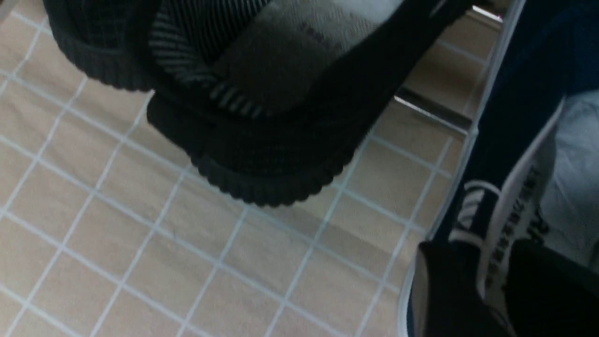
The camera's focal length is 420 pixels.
<question>Relative to the camera, is the point @ x=262, y=154 nearer than the spot at x=416, y=230?</question>
<answer>yep</answer>
<question>Work out how far the point @ x=262, y=154 is from the spot at x=416, y=230.</question>
<answer>My estimate is 5.4 inches.</answer>
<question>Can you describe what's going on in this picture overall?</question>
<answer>Dark footwear with a ridged sole sits near the top, beside a metal bar and above a tiled floor. On the right is a dark blue item with a pale edge and some printed writing, with something whitish inside it. Dark gripper fingers reach in at the bottom right.</answer>
<question>Work out how far the spot at x=85, y=173 is from the spot at x=161, y=214.</question>
<answer>roughly 2.3 inches</answer>
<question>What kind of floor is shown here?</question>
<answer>It's a floor of beige tiles with pale grout lines.</answer>
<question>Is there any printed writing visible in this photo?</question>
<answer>Yes, there is.</answer>
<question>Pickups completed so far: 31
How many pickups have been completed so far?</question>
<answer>31 pickups</answer>
